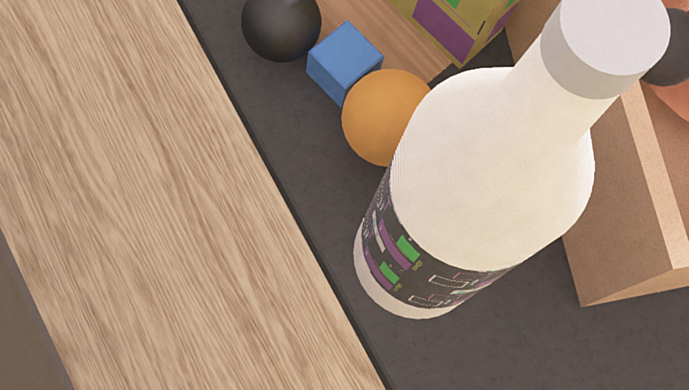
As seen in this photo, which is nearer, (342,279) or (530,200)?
(530,200)

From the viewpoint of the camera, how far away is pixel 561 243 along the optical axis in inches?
20.81

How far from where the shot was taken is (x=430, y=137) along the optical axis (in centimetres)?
32.1

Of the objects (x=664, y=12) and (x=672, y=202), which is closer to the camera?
(x=664, y=12)

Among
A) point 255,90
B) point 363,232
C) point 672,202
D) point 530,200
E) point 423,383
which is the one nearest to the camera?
point 530,200

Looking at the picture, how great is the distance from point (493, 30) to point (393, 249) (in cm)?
19.6

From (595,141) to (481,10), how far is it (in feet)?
0.315

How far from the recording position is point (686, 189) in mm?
540

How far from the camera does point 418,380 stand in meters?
0.498

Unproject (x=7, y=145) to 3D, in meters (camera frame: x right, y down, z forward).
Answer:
(-0.561, -0.083, 1.451)

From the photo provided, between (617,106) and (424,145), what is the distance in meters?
0.150

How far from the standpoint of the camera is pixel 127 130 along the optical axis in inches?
58.15

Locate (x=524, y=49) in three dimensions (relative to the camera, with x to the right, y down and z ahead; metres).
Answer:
(0.111, -0.090, 0.535)

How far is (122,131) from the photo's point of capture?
1.476 m

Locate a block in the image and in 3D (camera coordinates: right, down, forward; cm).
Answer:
(342, 61), at (-0.1, -7.8, 51.0)

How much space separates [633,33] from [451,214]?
0.111 metres

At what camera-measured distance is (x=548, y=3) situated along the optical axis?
0.488 m

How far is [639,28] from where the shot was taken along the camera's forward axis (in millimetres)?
230
